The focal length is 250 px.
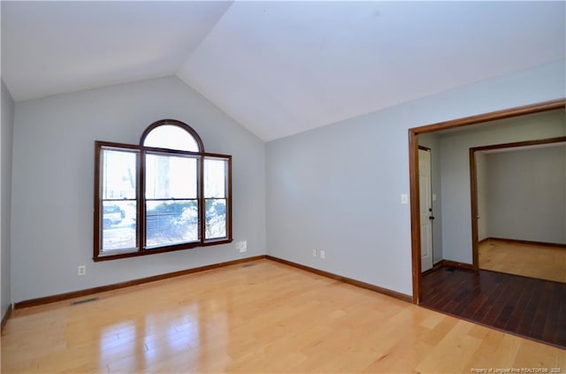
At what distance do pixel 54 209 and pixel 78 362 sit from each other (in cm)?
206

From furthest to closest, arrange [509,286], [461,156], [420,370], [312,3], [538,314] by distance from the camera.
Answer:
[461,156]
[509,286]
[538,314]
[312,3]
[420,370]

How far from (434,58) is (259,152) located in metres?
3.52

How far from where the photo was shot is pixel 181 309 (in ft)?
9.64

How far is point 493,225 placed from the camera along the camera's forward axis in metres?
6.89

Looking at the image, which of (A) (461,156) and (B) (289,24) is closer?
(B) (289,24)

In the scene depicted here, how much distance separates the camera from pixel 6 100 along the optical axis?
2650 millimetres

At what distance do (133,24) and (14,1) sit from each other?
861mm

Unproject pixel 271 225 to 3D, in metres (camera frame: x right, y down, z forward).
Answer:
(-0.25, 0.81, 5.23)

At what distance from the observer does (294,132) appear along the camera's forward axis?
15.3 ft

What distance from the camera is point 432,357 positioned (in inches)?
79.0

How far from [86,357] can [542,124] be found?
626 cm

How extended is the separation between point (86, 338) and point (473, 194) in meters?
5.75

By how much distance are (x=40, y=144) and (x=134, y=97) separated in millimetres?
1313

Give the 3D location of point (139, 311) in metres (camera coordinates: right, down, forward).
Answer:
(-1.66, 1.44, 2.90)

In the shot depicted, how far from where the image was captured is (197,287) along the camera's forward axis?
3.64 m

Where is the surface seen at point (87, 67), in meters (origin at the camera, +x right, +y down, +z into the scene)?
(-2.18, -1.33, 2.80)

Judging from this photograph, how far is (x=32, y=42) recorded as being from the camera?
6.68 feet

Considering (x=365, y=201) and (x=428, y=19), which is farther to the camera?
(x=365, y=201)

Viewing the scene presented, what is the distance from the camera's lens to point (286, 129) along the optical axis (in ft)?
15.3

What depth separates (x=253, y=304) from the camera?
3.06 metres

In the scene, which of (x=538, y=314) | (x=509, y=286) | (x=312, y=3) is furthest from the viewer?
(x=509, y=286)

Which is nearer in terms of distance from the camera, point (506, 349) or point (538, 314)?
point (506, 349)
